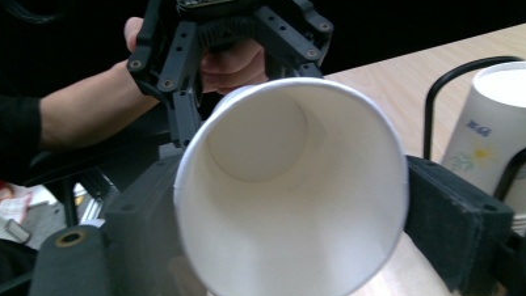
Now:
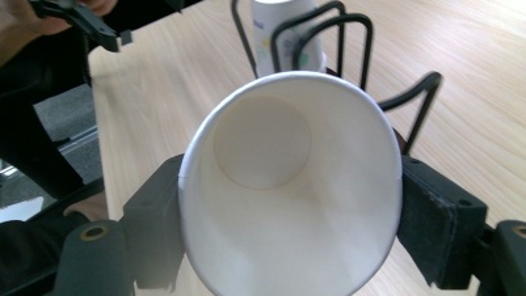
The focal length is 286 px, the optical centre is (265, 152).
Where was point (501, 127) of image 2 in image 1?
out of view
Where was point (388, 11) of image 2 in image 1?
out of view
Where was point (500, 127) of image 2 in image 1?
out of view
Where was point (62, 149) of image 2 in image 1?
hidden
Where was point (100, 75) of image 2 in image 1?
hidden
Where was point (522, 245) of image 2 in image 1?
on the gripper
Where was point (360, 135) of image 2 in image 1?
moved
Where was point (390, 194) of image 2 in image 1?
moved
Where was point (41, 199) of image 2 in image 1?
hidden
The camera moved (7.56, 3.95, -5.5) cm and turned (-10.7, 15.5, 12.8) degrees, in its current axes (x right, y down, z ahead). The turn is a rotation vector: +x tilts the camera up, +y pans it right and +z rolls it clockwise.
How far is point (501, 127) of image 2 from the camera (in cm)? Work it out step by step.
Match in image 1: out of view, so can't triangulate
Depth ≈ 27.2 cm
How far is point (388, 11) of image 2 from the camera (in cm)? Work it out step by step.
Match in image 1: out of view, so can't triangulate
Depth ≈ 40.9 cm
